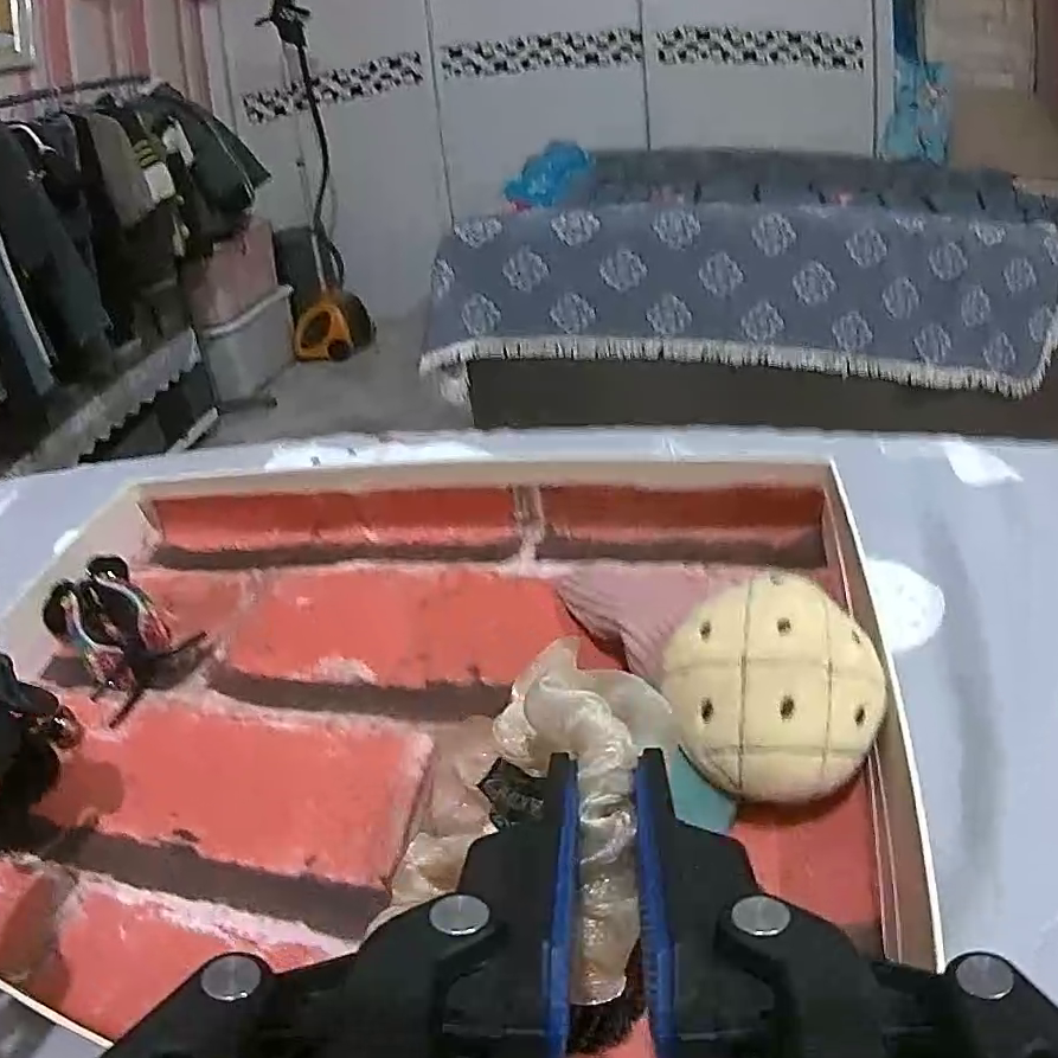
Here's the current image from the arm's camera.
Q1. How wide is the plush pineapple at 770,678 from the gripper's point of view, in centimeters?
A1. around 5.8 centimeters

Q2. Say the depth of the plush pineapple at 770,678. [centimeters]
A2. around 17.2 centimeters

